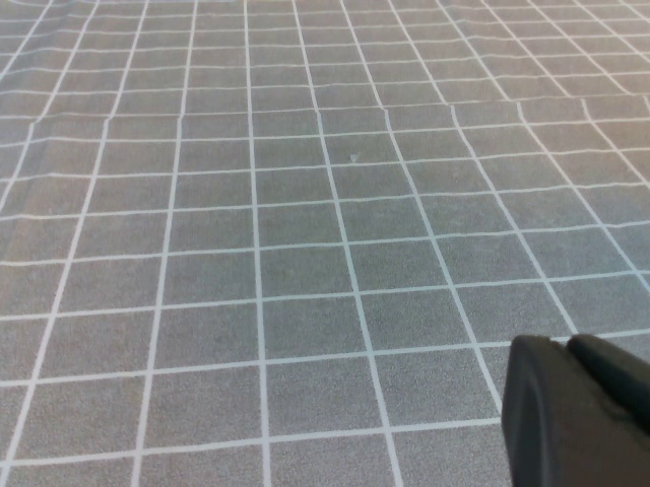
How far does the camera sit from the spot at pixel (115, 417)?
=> That's 27.1 cm.
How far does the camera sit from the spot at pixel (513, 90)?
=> That's 50.0 cm.
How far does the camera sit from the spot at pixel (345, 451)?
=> That's 25.9 cm.
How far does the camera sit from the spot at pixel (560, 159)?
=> That's 42.4 cm.
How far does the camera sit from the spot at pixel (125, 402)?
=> That's 27.7 cm.
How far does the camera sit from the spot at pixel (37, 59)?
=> That's 54.5 cm.
